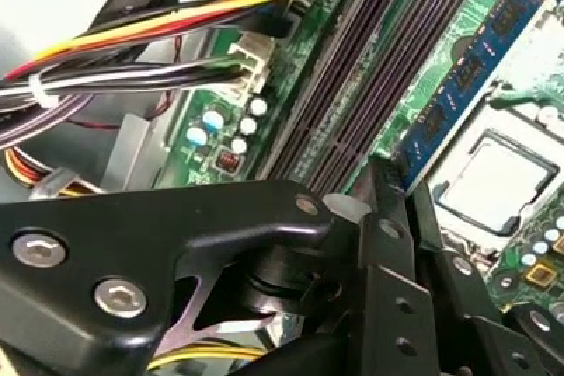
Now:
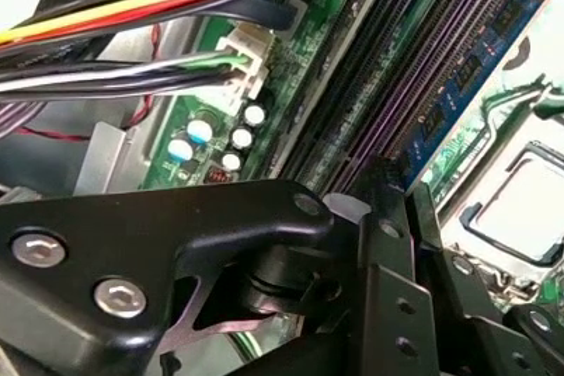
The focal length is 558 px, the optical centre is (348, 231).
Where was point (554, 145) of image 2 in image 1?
[508, 132]
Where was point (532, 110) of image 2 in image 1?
[487, 102]
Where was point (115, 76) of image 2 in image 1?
[150, 74]
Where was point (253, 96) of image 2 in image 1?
[257, 91]
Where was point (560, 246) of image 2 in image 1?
[517, 218]
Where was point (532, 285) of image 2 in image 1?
[495, 253]
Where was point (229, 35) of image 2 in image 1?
[238, 42]
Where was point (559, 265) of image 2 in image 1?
[516, 236]
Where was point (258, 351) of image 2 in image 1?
hidden
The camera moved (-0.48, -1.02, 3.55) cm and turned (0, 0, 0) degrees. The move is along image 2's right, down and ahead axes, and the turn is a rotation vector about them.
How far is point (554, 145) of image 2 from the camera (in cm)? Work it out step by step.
Same point in image 1: (508, 132)
Lens distortion: small
Corrected for the turn = (508, 132) rotated by (0, 0, 0) degrees = (508, 132)
Shift in x = 508 - 554 = -46 px
Pixels from centre = 508 - 348 = 160 px
Depth = (focal length * move right - pixels from centre * move ahead) / shift = (558 * (-0.48) - 160 * 3.55) / (-46) = (-267.84 - 568) / (-46) = -835.84 / (-46) = 18.2 cm
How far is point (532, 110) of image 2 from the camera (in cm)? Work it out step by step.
Same point in image 1: (487, 102)
Lens distortion: small
Corrected for the turn = (487, 102) rotated by (0, 0, 0) degrees = (487, 102)
Shift in x = 487 - 532 = -45 px
Pixels from centre = 487 - 348 = 139 px
Depth = (focal length * move right - pixels from centre * move ahead) / shift = (558 * (-0.48) - 139 * 3.55) / (-45) = (-267.84 - 493.45) / (-45) = -761.29 / (-45) = 16.9 cm
